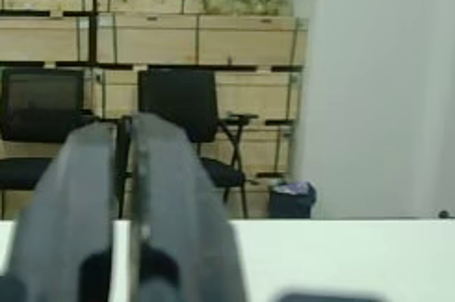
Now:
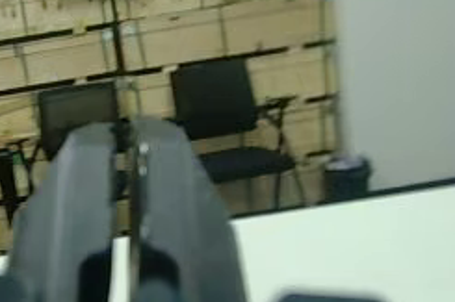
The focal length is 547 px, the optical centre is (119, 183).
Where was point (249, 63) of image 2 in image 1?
[218, 76]
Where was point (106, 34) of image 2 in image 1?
[83, 22]
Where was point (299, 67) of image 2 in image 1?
[265, 88]
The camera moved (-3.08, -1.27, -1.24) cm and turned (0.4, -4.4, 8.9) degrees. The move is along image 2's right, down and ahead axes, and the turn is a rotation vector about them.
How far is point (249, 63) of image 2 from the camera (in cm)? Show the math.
Match in image 1: (218, 76)
Lens distortion: small
Without the rotation = (218, 76) rotated by (-0.4, 4.4, -8.9) degrees = (244, 61)
Shift in x = 244 - 249 = -5 px, too small to triangulate
Estimated depth ≈ 292.3 cm
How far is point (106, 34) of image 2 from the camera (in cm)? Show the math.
Match in image 1: (83, 22)
Lens distortion: small
Without the rotation = (83, 22) rotated by (-0.4, 4.4, -8.9) degrees = (101, 31)
Shift in x = 101 - 106 = -5 px, too small to triangulate
Estimated depth ≈ 312.1 cm
